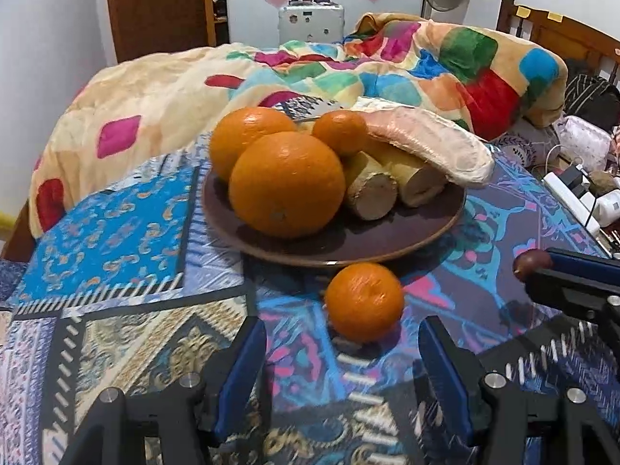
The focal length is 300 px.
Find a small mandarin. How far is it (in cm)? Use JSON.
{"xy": [365, 301], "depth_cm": 12.6}
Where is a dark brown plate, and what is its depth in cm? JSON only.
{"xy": [371, 243], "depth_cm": 17.3}
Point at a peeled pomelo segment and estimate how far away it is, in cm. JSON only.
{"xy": [432, 147], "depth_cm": 17.1}
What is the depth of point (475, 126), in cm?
51.4
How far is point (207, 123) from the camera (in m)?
0.41
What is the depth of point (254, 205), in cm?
14.7
